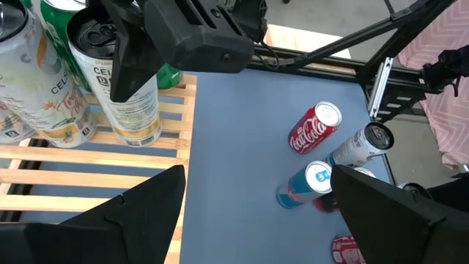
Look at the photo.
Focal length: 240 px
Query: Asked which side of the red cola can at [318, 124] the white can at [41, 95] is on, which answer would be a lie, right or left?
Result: right
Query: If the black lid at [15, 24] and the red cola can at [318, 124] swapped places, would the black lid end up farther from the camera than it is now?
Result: yes
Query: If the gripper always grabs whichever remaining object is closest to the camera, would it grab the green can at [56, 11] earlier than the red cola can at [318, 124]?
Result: yes
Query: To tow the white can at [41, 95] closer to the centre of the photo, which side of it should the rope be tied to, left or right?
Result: right
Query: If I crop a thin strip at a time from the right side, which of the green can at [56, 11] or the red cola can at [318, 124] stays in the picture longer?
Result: the green can
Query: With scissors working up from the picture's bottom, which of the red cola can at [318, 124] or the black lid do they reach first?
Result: the red cola can
